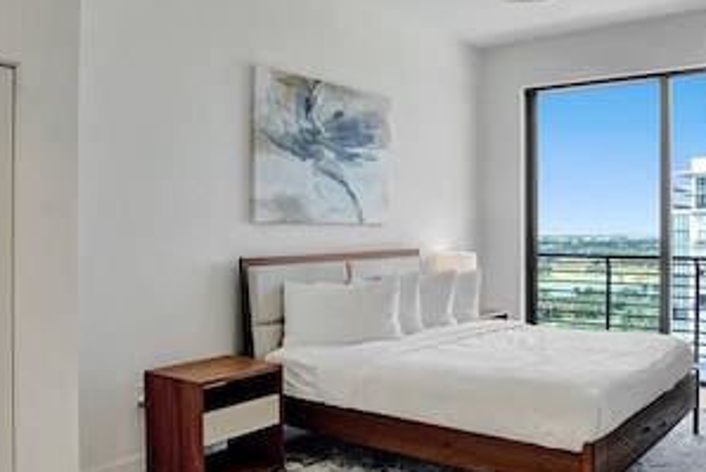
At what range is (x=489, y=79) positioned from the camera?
21.6ft

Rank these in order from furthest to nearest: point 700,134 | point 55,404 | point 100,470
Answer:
1. point 700,134
2. point 100,470
3. point 55,404

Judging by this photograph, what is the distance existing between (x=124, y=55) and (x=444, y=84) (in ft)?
9.97

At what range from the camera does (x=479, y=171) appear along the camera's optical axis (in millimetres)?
6636

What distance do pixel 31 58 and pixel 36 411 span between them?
1336 mm

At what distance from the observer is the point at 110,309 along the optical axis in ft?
12.0

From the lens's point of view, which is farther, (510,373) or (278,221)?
(278,221)

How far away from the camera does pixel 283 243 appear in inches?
183

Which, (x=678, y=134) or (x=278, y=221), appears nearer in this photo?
(x=278, y=221)

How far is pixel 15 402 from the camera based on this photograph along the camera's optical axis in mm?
2868

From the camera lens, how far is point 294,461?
159 inches

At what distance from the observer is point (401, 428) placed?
3575mm

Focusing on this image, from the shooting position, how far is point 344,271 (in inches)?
190

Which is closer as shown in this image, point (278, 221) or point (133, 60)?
point (133, 60)

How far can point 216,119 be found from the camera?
422cm

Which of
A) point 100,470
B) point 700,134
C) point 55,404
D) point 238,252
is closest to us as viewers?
point 55,404

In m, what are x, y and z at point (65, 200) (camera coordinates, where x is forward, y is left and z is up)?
(2.97, 1.13, 0.14)

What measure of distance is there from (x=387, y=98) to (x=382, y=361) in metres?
2.32

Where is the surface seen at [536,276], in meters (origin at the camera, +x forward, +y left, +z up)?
(6.57, -1.56, -0.34)

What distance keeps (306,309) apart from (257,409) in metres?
0.69

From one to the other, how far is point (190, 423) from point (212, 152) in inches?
58.6

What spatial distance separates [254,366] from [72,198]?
1328mm

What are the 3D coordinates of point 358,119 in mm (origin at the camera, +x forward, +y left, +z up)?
(5166, -36, 786)
